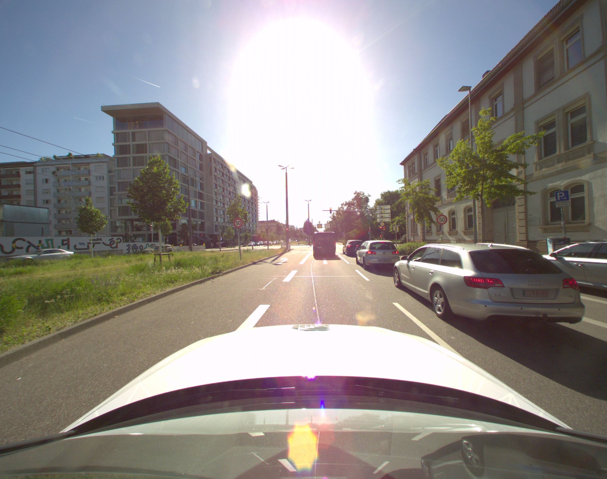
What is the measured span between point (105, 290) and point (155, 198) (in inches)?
211

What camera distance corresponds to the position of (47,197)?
2512 inches

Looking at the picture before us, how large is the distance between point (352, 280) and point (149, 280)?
23.7 ft

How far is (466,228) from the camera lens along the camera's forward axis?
19587mm

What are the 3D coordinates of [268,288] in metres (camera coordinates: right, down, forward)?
(-1.22, 1.56, 7.16)

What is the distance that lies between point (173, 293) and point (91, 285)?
234 cm

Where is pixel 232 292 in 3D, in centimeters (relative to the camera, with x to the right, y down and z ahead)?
(-221, 157, 663)

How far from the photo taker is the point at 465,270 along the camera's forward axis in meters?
3.81

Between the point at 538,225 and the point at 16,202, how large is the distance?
11162cm

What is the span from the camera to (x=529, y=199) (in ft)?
44.4

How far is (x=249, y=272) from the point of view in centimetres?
1084

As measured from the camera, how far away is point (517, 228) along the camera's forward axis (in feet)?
47.1

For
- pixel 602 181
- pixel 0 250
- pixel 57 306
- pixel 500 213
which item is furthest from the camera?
pixel 0 250

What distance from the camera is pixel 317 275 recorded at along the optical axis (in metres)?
9.65

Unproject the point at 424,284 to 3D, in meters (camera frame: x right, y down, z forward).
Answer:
(2.58, 1.01, 5.00)

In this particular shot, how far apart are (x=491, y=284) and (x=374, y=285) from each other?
4179mm

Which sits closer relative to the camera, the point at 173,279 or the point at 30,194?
the point at 173,279

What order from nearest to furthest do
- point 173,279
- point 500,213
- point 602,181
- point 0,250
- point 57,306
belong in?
point 57,306 → point 173,279 → point 602,181 → point 500,213 → point 0,250

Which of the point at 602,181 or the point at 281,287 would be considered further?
the point at 602,181

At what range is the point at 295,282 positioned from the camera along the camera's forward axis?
8.01 m

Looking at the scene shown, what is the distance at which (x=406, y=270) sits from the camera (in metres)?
6.33

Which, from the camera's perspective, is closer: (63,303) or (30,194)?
(63,303)

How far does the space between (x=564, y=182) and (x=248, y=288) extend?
16.2 m
